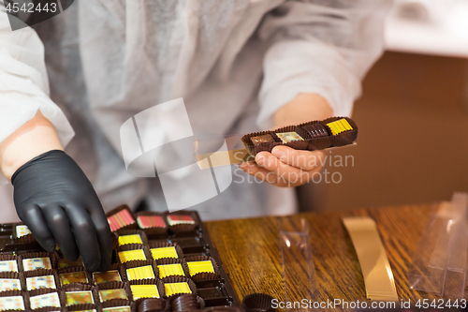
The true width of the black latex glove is 8.5 centimeters.
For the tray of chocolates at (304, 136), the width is 3.2 centimeters.
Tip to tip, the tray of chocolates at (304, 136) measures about 14.3 centimeters.
